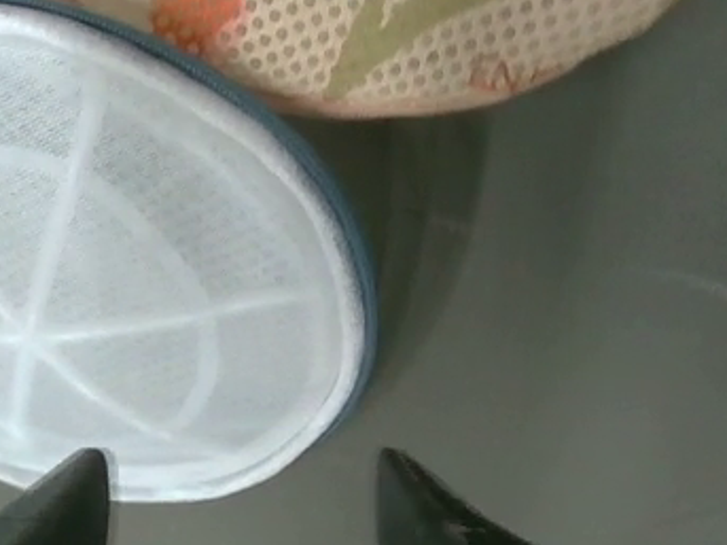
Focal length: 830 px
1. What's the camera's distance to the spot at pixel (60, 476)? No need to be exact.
12 cm
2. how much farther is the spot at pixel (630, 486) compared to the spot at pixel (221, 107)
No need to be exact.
5 cm
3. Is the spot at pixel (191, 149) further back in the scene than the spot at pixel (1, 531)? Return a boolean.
true
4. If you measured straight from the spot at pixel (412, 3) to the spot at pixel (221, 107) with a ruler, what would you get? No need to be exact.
4 cm
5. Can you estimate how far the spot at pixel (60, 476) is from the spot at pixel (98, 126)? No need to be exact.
8 cm
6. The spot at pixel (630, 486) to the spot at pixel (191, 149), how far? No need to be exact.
14 cm
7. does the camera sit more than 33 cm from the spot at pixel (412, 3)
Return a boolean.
false
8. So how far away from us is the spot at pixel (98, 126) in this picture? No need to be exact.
16 cm
